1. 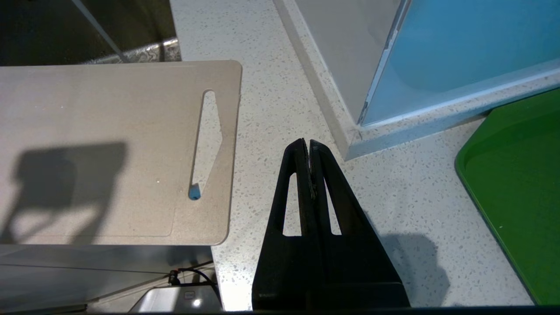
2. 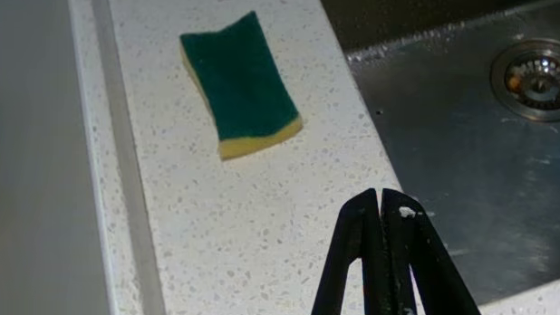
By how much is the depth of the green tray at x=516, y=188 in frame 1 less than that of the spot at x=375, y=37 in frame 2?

39.6 centimetres

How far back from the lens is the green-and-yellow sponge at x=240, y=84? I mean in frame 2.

39.6 centimetres

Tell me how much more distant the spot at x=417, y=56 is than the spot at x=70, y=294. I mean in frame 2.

43.1 centimetres

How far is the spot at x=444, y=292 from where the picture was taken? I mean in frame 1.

26.5 centimetres

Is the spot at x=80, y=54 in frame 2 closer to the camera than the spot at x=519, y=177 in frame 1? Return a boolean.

False

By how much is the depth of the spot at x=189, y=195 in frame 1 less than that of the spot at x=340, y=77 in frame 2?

11.4 centimetres

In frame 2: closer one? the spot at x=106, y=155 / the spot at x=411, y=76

The spot at x=106, y=155

